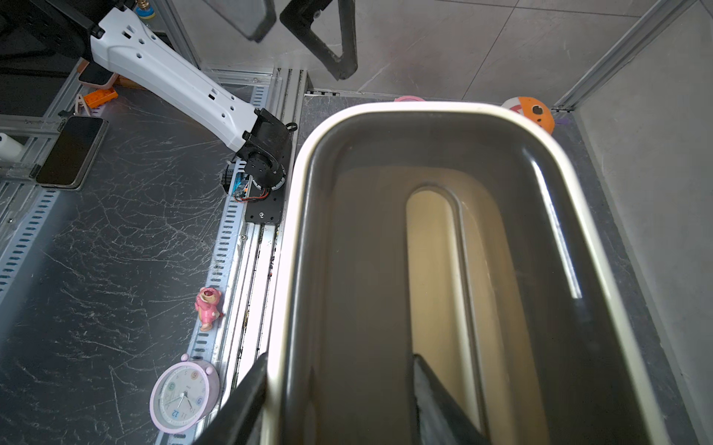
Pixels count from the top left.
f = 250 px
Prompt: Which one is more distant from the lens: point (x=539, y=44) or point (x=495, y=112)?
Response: point (x=539, y=44)

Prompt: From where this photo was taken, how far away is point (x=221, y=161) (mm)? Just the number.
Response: 548

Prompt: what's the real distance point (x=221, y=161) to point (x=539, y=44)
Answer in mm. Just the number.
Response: 759

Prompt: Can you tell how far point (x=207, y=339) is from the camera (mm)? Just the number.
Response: 423

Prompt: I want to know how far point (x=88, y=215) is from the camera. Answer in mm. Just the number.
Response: 492

